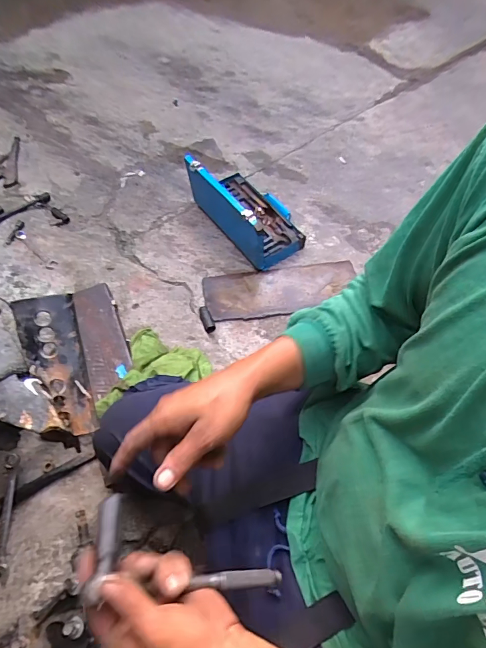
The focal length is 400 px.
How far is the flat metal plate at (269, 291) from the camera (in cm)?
99.5
